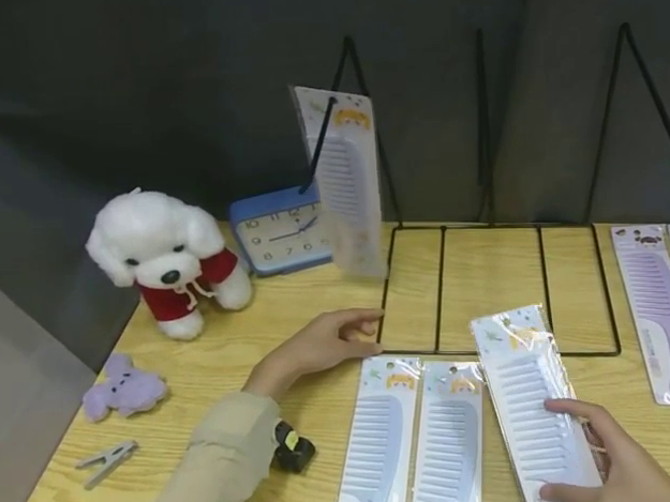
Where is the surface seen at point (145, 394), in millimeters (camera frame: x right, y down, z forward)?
(-189, 162, 559)

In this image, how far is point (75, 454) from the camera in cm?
56.1

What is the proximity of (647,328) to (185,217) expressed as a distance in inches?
19.12

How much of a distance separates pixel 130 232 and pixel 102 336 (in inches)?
7.38

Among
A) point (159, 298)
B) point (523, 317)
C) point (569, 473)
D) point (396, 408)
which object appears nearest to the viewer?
point (569, 473)

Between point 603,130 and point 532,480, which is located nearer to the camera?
point 532,480

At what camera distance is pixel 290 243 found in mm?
663

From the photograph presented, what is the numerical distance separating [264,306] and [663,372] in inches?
17.51

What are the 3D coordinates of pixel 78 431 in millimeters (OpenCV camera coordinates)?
(-262, 210, 581)

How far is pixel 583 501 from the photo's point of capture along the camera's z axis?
0.329 m

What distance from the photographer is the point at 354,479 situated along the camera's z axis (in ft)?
1.519

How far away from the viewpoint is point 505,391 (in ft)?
1.328

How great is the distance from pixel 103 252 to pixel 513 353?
390mm

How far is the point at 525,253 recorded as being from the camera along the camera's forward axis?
2.014ft

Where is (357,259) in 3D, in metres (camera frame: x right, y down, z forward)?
(0.026, 0.010, 0.589)

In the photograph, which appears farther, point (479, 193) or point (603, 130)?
point (479, 193)

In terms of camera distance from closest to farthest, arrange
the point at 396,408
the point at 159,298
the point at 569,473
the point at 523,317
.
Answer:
the point at 569,473 → the point at 523,317 → the point at 396,408 → the point at 159,298

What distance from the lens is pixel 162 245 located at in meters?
0.530

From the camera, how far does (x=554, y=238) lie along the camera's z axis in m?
0.626

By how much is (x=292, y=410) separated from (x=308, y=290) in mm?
171

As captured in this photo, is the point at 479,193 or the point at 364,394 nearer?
the point at 364,394

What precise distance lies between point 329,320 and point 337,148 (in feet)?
0.619

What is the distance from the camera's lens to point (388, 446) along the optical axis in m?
0.476
